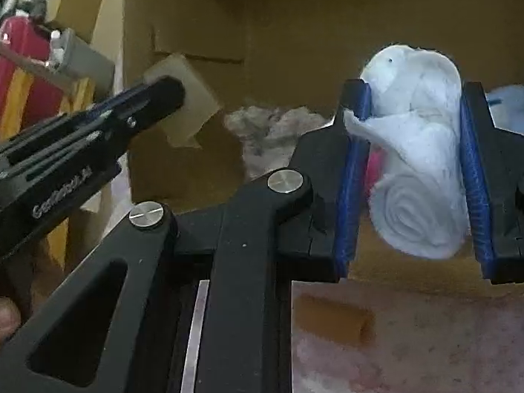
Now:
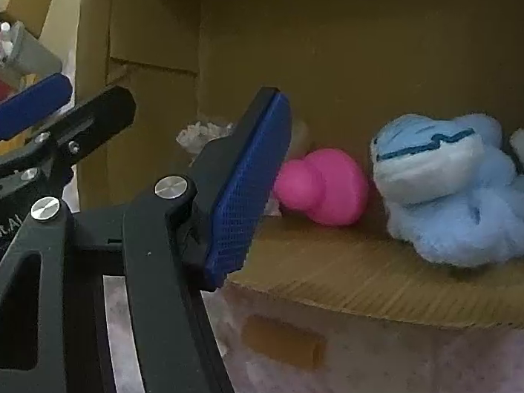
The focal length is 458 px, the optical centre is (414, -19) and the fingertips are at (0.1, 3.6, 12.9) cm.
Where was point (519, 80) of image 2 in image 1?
out of view
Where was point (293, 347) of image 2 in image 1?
[340, 324]
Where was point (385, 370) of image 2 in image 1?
[430, 344]
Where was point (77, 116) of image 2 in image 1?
[134, 99]
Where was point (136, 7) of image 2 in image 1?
[178, 1]
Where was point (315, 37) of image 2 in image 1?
[356, 17]
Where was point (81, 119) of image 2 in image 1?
[137, 101]
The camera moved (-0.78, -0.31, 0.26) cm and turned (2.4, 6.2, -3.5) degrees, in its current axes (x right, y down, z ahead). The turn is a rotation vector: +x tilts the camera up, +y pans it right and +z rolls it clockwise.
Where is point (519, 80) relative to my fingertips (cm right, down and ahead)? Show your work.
In image 1: out of view, so can't triangulate
Depth by eye ~ 22.3 cm
Right of the camera ~ 5.3 cm
Down from the camera ~ 5.0 cm
From the fingertips = (right, down, depth) - fingertips = (5.3, 5.0, 22.3) - (0.1, 3.6, 12.9) = (5.2, 1.4, 9.4) cm
If I closed now, would that point be between the fingertips? no
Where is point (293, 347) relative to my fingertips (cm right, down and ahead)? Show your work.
In image 1: (340, 324)
Lens distortion: too large to triangulate
Depth by eye ~ 19.1 cm
Right of the camera ~ -6.9 cm
Down from the camera ~ 20.8 cm
From the fingertips = (right, down, depth) - fingertips = (-6.9, 20.8, 19.1) - (0.1, 3.6, 12.9) = (-7.0, 17.2, 6.2) cm
If I closed now, would that point be between the fingertips? no
